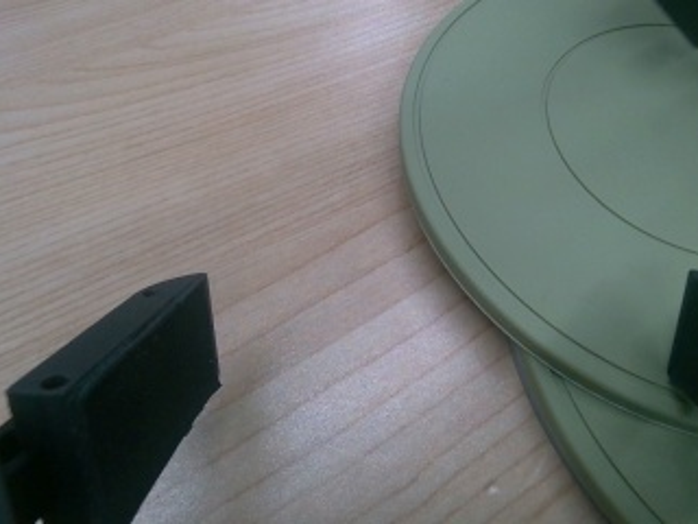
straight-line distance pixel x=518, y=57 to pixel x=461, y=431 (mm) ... 102
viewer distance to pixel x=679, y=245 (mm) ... 95
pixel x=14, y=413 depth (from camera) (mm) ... 58
